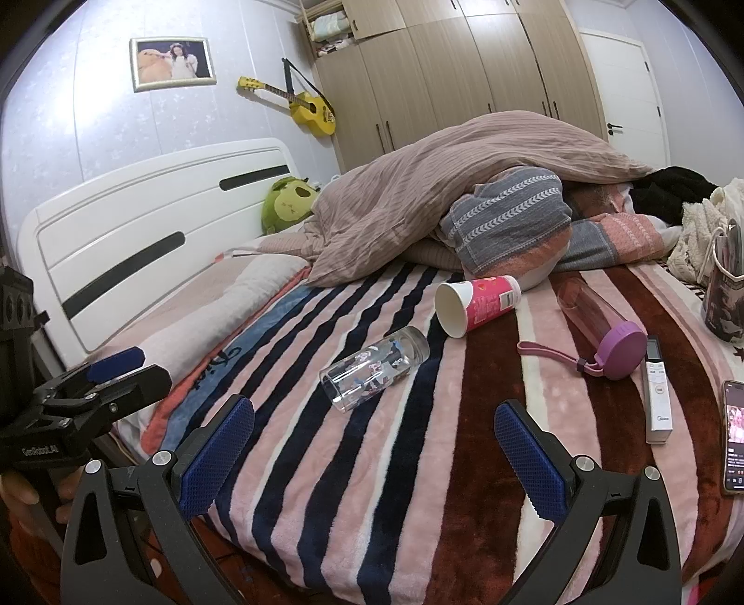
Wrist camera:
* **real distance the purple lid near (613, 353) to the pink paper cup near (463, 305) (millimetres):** 206
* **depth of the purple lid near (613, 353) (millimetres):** 229
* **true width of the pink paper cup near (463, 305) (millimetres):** 64
